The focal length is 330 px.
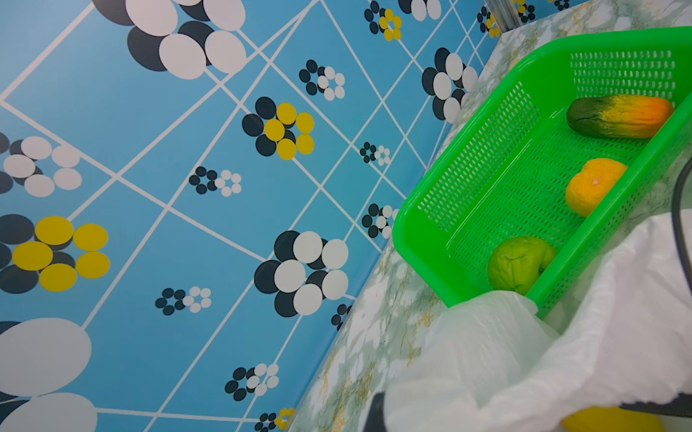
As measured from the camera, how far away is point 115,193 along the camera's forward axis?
473mm

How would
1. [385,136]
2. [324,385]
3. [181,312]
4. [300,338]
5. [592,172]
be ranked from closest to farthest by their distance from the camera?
[592,172] < [181,312] < [324,385] < [300,338] < [385,136]

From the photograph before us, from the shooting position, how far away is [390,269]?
1.947 feet

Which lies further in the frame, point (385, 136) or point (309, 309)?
point (385, 136)

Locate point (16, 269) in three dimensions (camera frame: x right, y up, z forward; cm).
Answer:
(-38.0, -6.0, 43.8)

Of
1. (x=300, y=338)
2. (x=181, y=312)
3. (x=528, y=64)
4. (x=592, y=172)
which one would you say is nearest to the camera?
(x=592, y=172)

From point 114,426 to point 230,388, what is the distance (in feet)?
0.484

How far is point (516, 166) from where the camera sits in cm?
49.7

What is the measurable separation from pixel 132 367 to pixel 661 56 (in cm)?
77.0

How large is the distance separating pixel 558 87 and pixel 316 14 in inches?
16.13

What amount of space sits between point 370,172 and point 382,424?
588 millimetres

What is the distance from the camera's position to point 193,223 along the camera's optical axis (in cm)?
51.8

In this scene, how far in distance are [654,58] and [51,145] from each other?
28.18 inches

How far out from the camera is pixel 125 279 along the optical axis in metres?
0.487

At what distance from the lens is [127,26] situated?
0.462 meters

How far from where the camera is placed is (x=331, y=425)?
19.75 inches

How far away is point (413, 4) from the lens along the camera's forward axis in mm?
654

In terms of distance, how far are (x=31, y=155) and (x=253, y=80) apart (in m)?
0.278

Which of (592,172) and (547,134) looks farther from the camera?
(547,134)

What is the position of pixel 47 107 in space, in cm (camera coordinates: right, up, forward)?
(-34.4, 11.8, 43.7)

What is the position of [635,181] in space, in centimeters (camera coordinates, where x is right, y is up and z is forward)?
(26.4, 3.0, 26.6)

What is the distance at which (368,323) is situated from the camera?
0.559 meters

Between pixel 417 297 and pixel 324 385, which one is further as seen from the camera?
pixel 324 385
